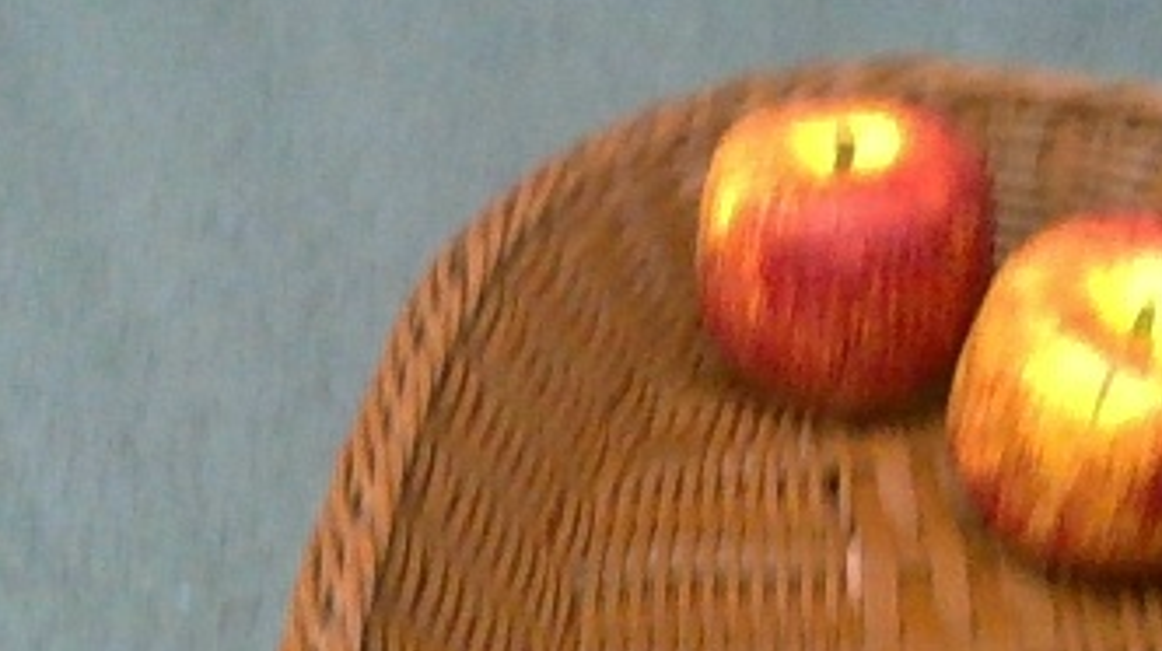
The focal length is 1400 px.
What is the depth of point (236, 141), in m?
0.498
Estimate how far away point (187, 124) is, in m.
0.513
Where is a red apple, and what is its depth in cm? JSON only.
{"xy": [845, 250], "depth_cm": 29.4}
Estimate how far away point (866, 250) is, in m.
0.294
